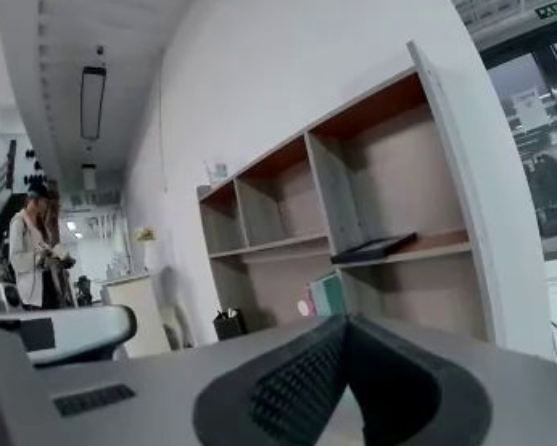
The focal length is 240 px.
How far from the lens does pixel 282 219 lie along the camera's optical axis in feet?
2.518

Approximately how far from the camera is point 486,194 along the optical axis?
0.421 metres

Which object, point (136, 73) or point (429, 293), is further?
point (136, 73)

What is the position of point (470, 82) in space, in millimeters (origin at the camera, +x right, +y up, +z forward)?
(433, 328, 393)

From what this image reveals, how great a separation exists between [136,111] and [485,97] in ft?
10.340

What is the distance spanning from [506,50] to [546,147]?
129.9cm

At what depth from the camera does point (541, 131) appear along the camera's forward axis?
1.585 metres

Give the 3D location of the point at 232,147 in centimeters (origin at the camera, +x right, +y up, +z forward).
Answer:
(-22.5, 35.2, 114.2)

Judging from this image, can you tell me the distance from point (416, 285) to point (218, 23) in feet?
5.522

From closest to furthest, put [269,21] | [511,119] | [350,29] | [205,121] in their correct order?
[350,29], [269,21], [205,121], [511,119]

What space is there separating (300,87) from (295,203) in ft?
1.410

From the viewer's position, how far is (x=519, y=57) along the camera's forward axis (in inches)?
60.67

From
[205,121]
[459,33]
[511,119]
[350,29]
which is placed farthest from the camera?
[511,119]

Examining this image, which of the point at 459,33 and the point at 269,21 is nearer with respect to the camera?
the point at 459,33

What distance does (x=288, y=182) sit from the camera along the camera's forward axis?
72.4cm

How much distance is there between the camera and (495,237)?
0.420 meters

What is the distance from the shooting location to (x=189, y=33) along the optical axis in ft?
5.117

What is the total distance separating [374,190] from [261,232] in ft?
1.152

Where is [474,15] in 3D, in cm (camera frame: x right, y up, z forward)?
(179.5, 205.8, 136.4)

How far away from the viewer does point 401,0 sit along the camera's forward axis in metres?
0.472

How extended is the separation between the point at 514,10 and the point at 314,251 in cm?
310.7

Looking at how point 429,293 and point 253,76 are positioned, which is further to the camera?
point 253,76

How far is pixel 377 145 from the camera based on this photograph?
49.3cm
